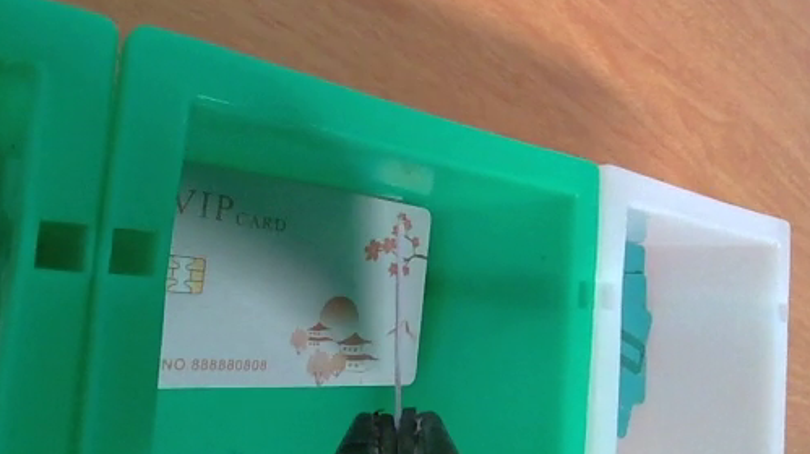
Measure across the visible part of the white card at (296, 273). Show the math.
True size ≈ 5.3 cm
Edge pixels: (285, 386), (305, 186)
Size in the image = sqrt((305 - 285)^2 + (386 - 186)^2) = 201 px
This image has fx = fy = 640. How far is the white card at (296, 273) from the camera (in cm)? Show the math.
Depth = focal length * true size / size in the image = 640 * 5.3 / 201 = 16.9 cm
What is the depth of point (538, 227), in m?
0.167
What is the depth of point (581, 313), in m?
0.163
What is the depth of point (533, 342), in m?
0.165
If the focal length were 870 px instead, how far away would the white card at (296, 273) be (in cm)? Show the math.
Depth = focal length * true size / size in the image = 870 * 5.3 / 201 = 22.9 cm
